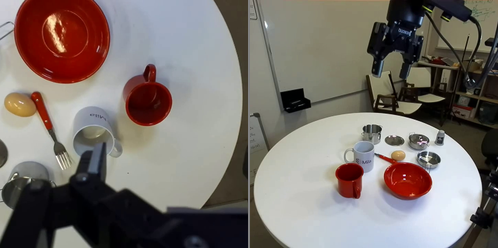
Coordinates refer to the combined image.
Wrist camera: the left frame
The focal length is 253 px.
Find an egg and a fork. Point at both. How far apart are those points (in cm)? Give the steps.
Egg: pixel (20, 104), depth ≈ 49.3 cm
Fork: pixel (43, 115), depth ≈ 53.5 cm
Gap across the image ≈ 3.6 cm
Depth gap = 53.5 - 49.3 = 4.2 cm
Straight-line distance = √(gap across the image² + depth gap²) = √(3.6² + 4.2²) = 5.5 cm
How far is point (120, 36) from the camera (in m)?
0.499
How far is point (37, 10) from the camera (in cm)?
44.7
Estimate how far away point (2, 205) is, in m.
0.627
